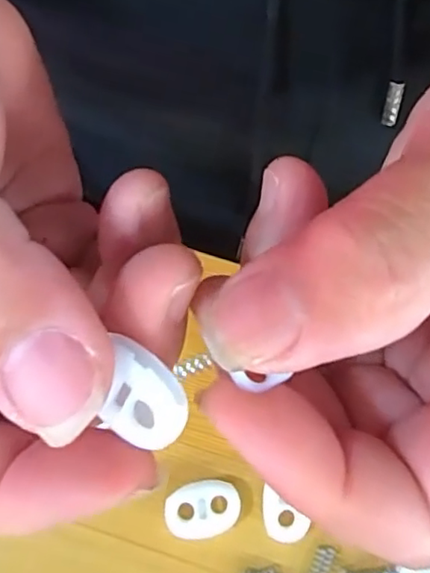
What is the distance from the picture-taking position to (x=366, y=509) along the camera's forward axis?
9.3 cm

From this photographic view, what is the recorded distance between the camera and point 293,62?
0.641 ft

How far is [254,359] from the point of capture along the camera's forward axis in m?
0.097

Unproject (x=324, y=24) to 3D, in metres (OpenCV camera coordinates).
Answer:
(0.037, -0.089, 0.185)

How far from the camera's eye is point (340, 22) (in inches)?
7.30

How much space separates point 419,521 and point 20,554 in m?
0.139

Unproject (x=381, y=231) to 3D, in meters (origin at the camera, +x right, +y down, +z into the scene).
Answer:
(0.026, -0.009, 0.087)

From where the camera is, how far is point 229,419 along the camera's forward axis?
9.9 centimetres

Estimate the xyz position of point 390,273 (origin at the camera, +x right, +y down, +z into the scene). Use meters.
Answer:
(0.027, -0.002, 0.087)

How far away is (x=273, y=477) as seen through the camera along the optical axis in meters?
0.096

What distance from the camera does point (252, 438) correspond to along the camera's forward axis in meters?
0.097

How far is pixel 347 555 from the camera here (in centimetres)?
18.6

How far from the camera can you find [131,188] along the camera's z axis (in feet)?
0.367
